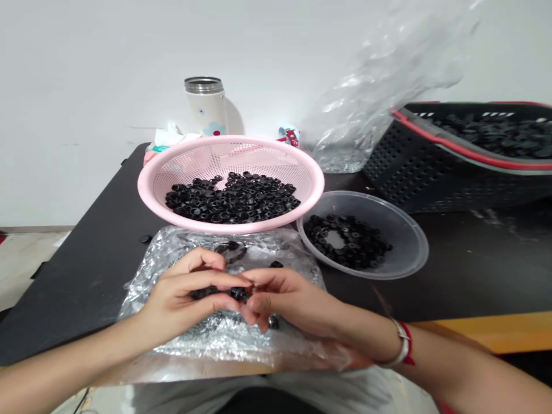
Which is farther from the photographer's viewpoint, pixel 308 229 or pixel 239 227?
pixel 308 229

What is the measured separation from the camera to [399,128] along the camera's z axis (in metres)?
0.355

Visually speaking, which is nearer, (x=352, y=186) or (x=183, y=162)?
(x=183, y=162)

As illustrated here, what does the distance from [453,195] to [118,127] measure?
4.063 ft

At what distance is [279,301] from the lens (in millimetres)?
173

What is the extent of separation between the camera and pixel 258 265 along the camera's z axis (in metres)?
0.274

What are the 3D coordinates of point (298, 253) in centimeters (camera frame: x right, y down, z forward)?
(3.6, 9.8, 29.6)

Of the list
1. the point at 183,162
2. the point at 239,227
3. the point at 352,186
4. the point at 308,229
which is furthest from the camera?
the point at 352,186

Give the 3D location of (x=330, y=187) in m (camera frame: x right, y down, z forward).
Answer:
(0.126, -0.060, 0.436)

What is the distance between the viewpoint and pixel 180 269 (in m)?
0.175

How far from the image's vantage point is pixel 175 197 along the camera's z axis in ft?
0.970

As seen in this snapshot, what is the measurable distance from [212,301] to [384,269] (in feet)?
0.753

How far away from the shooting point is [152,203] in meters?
0.224

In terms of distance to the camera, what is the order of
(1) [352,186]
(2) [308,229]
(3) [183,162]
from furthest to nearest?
(1) [352,186] → (3) [183,162] → (2) [308,229]

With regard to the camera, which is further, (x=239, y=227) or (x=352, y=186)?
(x=352, y=186)

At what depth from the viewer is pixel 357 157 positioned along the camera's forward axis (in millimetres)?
476

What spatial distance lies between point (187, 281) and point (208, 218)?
13.3cm

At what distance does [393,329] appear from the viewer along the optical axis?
191 millimetres

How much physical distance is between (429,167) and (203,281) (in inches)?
15.17

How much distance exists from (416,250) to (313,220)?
0.143m

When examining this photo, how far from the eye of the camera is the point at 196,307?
155mm

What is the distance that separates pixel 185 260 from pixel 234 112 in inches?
17.68

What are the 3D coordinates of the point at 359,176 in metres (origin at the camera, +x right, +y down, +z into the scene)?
(0.209, -0.102, 0.478)
